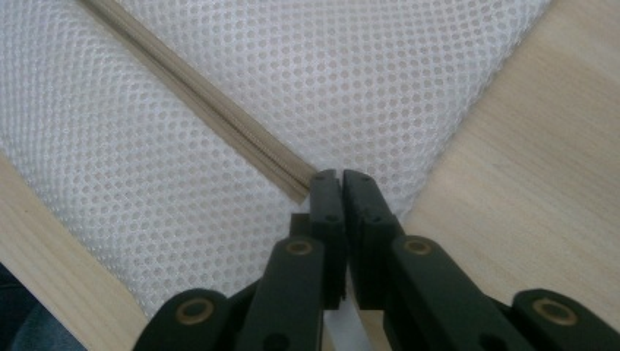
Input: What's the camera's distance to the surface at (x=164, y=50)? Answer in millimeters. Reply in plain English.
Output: Seen from the camera, the surface at (x=164, y=50) lies at a depth of 111 mm.
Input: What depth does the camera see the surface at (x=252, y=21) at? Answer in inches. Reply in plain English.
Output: In this image, the depth of the surface at (x=252, y=21) is roughly 4.7 in.
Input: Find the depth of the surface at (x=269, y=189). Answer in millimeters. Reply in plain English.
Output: The range from the camera to the surface at (x=269, y=189) is 97 mm.
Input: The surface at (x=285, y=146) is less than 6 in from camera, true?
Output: Yes
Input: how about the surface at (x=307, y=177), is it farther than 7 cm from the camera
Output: Yes
